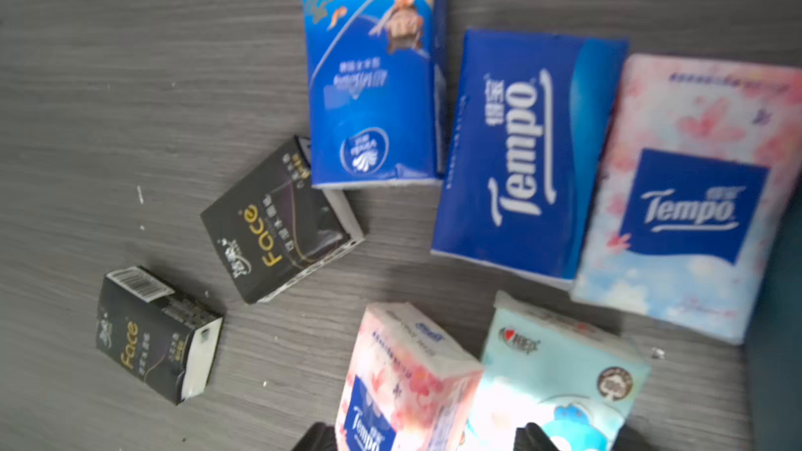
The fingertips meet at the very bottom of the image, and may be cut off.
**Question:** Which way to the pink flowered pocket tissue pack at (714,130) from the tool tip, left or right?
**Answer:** right

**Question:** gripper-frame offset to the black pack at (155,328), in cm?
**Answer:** left: 14.4, then down: 2.1, then forward: 7.0

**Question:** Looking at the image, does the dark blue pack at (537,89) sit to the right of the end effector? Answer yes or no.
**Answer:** yes

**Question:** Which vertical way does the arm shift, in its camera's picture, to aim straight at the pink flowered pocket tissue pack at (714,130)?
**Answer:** up

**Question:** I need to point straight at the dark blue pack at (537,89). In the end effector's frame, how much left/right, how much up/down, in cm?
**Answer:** right: 3.1, then up: 8.3

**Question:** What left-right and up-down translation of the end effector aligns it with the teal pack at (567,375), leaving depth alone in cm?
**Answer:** right: 4.3, then up: 0.4

